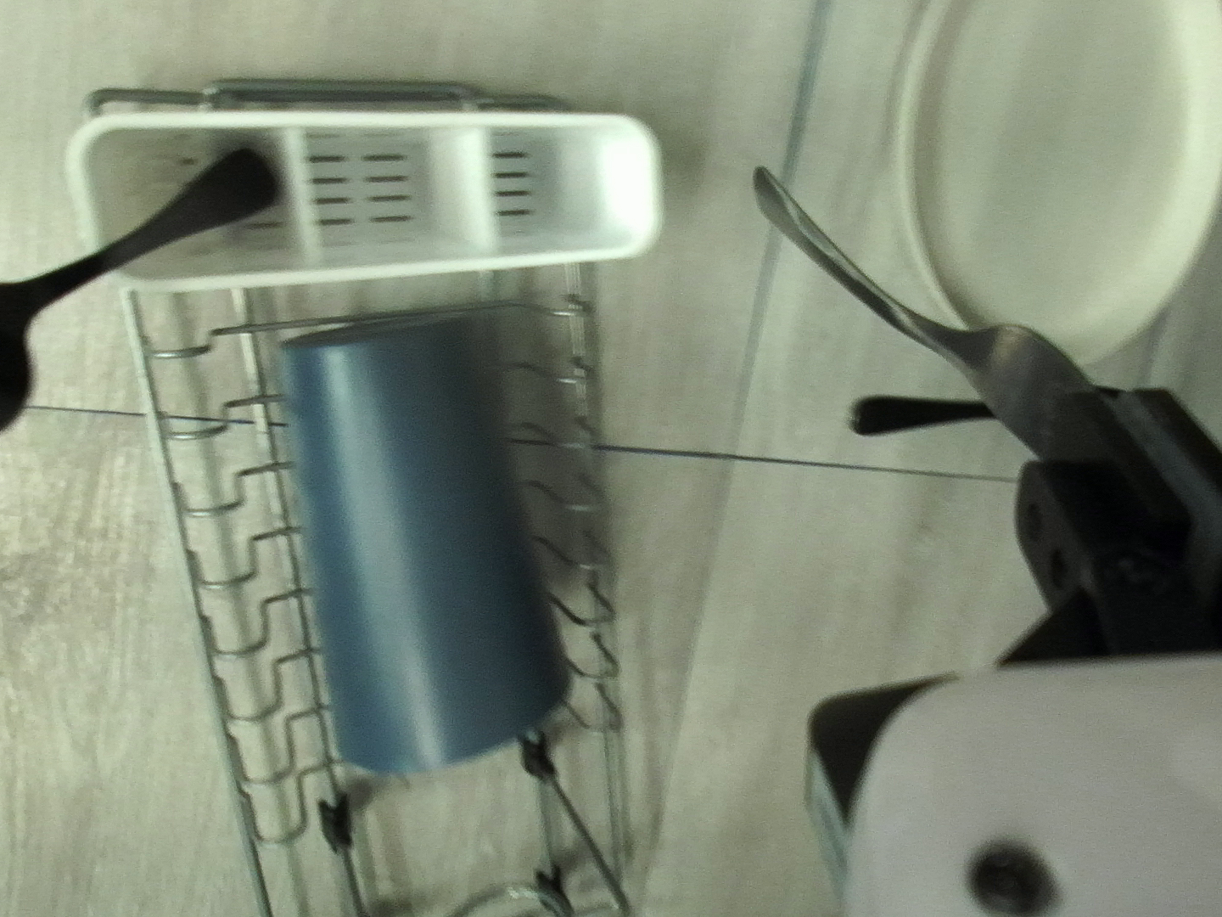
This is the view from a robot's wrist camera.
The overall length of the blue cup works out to 15.1 cm.
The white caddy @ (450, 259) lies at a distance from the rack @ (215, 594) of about 18.4 cm.
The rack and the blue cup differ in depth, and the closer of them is the blue cup.
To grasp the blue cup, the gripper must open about 7.5 cm.
